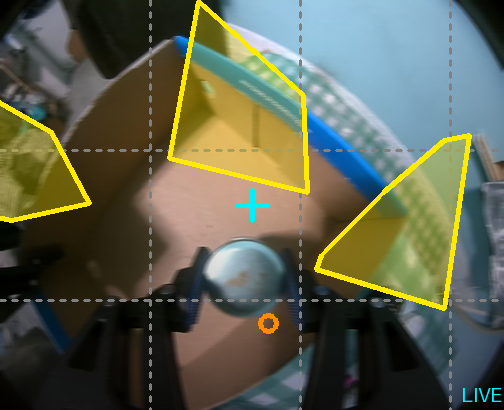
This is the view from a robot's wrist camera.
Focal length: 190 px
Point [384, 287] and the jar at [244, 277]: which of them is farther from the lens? It would be point [384, 287].
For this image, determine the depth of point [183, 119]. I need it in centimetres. Close to 21.9 cm.
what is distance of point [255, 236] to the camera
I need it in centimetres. Depth: 20.1 cm.
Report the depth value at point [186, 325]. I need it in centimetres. 6.4 cm or so.
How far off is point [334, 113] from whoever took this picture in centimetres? Roughly 56.8 cm from the viewpoint.
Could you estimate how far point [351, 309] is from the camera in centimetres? It's roughly 6.6 cm from the lens.
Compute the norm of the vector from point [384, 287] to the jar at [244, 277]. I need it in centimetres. Estimated: 20.8 cm.
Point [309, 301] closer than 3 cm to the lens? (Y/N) N
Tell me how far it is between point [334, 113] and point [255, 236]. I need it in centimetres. It's about 58.7 cm.
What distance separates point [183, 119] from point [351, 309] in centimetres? It's about 24.7 cm.
